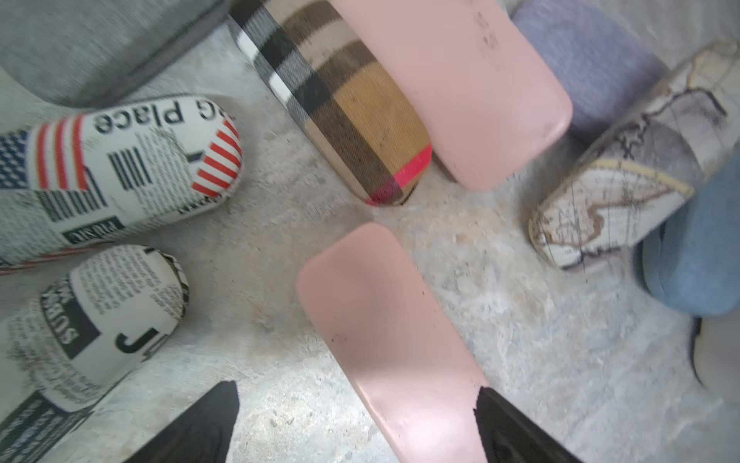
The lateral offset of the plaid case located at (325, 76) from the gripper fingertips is 20 millimeters left.
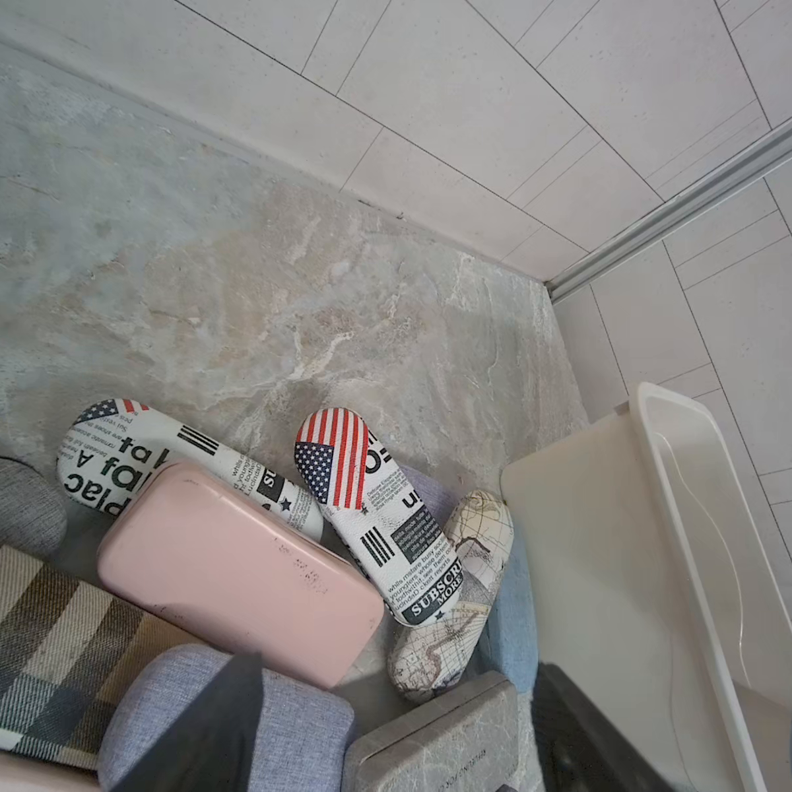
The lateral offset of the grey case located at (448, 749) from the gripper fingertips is 30 millimeters right.
